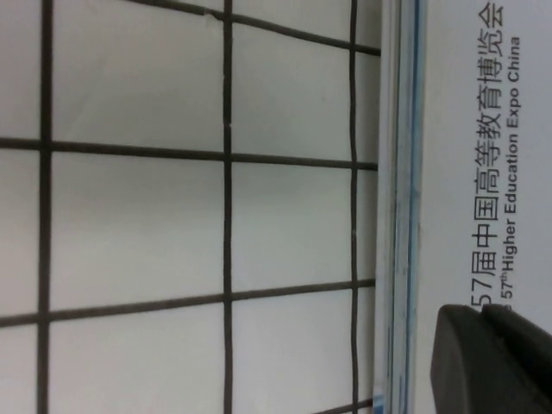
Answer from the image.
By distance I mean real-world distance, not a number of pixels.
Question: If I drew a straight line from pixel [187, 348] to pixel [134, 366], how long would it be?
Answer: 0.7 inches

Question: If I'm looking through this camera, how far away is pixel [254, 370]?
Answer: 7.2 inches

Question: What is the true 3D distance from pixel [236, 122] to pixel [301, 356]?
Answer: 3.5 inches

